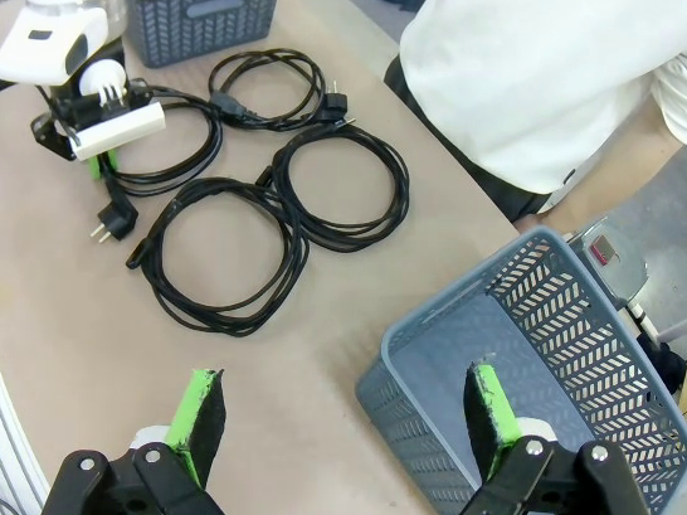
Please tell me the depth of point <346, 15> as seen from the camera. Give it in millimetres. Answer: 2282 millimetres
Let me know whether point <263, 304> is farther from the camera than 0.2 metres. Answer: yes
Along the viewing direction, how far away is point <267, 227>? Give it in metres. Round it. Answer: 0.48 metres
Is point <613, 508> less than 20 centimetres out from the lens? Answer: yes
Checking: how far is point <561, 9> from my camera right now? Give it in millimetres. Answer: 385 millimetres
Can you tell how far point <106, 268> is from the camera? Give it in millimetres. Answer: 418 millimetres
